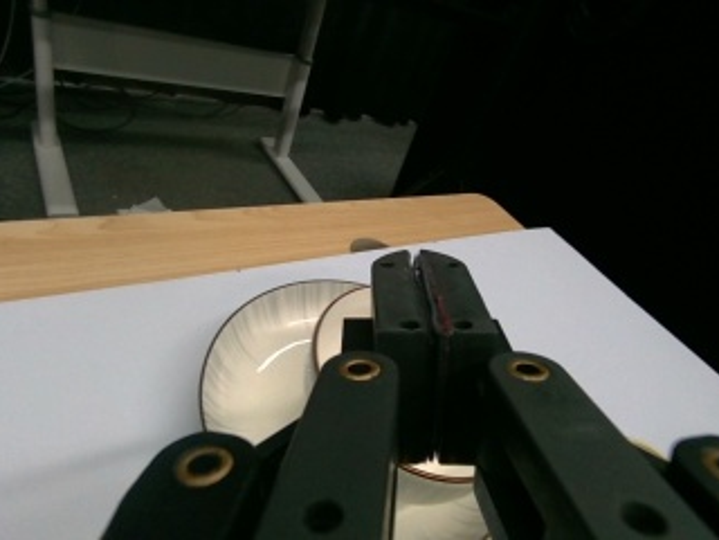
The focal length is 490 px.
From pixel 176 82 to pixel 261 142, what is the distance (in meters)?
0.388

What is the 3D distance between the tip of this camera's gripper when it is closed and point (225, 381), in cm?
17.7

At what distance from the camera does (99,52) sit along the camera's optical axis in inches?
55.59

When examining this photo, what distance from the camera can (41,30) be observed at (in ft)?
4.170

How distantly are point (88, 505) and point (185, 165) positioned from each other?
1.544 m

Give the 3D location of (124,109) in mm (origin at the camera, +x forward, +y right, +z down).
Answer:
(1755, -842, -577)

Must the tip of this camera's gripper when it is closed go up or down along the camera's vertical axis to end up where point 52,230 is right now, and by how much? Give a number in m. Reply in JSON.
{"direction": "up", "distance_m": 0.036}

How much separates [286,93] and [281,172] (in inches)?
10.63

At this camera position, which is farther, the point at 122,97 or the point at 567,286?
the point at 122,97

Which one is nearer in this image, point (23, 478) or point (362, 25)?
point (23, 478)

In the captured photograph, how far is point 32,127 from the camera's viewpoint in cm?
149.7

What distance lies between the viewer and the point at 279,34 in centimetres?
162.9

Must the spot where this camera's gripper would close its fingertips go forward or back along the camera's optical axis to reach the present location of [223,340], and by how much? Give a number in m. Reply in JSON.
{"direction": "forward", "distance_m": 0.155}

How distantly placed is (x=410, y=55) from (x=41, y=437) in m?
2.325

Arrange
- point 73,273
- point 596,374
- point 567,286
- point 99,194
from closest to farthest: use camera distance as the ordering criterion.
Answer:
point 73,273 < point 596,374 < point 567,286 < point 99,194

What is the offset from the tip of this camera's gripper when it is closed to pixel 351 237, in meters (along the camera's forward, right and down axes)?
(0.360, -0.019, -0.039)

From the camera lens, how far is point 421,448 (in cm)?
8.3

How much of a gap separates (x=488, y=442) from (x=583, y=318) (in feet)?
1.407

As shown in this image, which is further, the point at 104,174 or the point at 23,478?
the point at 104,174

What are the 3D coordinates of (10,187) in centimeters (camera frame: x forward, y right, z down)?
(129.3, -92.3, -21.7)

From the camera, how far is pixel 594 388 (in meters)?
0.385

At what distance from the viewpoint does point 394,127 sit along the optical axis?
8.266 feet

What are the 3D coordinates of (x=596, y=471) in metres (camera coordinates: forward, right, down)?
(0.052, 0.026, 0.022)

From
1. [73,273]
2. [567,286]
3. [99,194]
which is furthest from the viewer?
[99,194]

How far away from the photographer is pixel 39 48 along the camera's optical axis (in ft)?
4.252

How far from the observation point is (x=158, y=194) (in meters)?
1.457

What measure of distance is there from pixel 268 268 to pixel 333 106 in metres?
2.062
